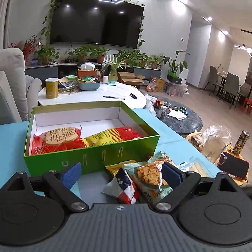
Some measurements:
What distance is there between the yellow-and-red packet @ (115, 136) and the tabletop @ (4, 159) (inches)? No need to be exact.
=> It's about 11 in.
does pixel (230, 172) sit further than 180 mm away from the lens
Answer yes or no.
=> Yes
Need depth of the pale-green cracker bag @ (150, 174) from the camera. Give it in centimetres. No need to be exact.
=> 23 cm.
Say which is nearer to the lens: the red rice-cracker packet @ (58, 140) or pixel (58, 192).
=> Pixel (58, 192), by the look of it.
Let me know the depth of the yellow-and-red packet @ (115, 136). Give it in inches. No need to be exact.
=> Depth: 13 in.
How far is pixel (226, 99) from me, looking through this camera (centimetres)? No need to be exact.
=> 371 cm, roughly.
